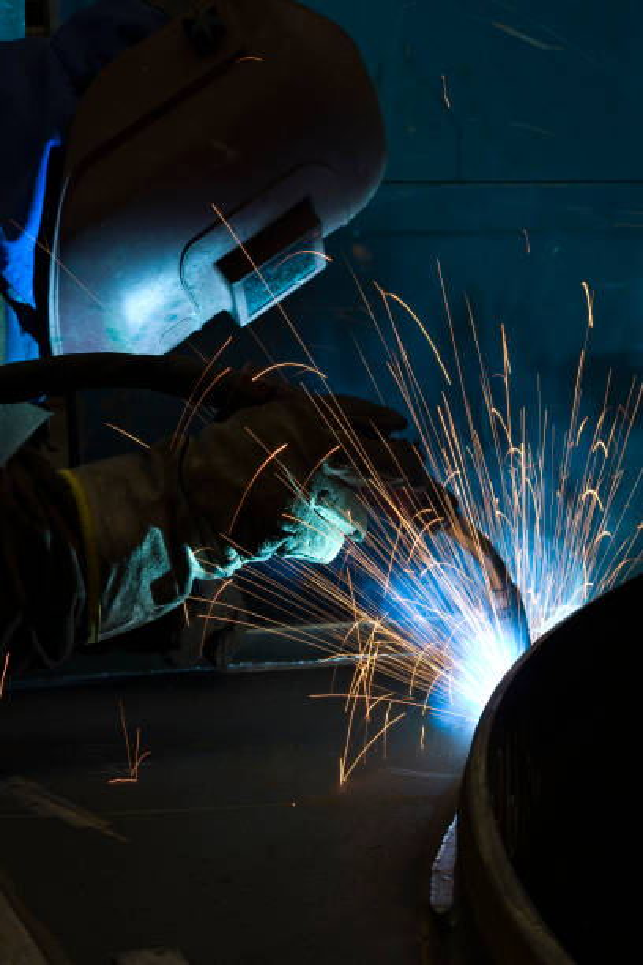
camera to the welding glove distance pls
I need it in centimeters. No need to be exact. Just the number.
111
